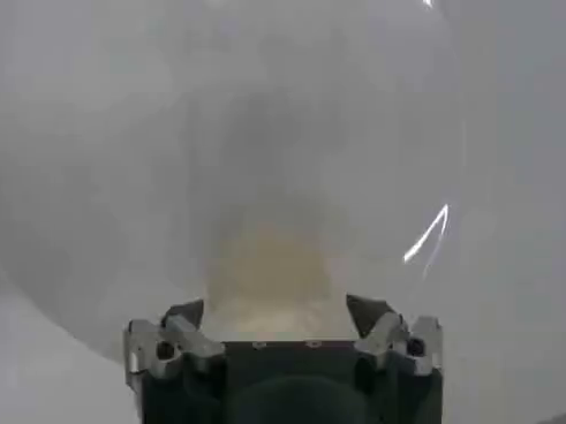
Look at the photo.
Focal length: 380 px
Estimate how far from the lens the surface at (427, 149) is. In inches, please. Round it. Leave out the unit.
11
Give me the depth of the surface at (338, 81). In inches, please. Round it. Leave out the unit.
10
How far from the surface at (427, 149) is the surface at (262, 233) in inches? Round it. Leave out the unit.
5
How far is it from the surface at (374, 275) over to the surface at (438, 45) in inches? Round it. Leave out the unit.
7
From this vantage point, how far off is the surface at (374, 275) in inches? Round it. Leave out the unit.
11
How much is the distance from the surface at (324, 251) to the surface at (338, 81) in inches? Round it. Leave out the unit.
5
I need to know if the surface at (297, 248) is closer than 13 in to the camera.
yes
